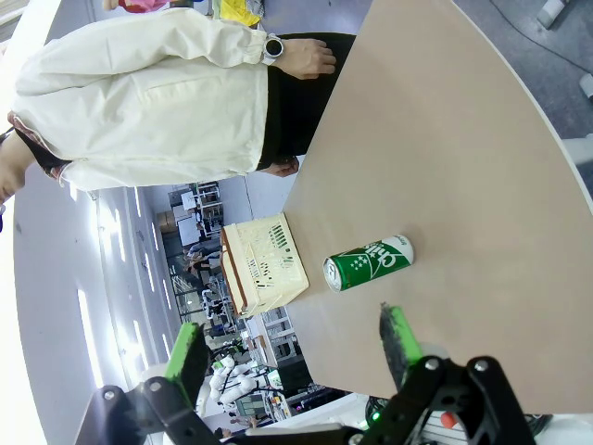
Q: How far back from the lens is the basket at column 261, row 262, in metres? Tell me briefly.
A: The basket at column 261, row 262 is at a depth of 0.981m.
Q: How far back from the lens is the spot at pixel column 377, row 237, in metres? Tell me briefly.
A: The spot at pixel column 377, row 237 is at a depth of 0.588m.
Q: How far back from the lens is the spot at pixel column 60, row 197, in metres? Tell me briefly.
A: The spot at pixel column 60, row 197 is at a depth of 3.069m.
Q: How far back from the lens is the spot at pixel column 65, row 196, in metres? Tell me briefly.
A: The spot at pixel column 65, row 196 is at a depth of 3.212m.
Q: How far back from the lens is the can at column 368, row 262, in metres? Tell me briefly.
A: The can at column 368, row 262 is at a depth of 0.462m.
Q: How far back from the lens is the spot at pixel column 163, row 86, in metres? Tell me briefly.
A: The spot at pixel column 163, row 86 is at a depth of 0.613m.
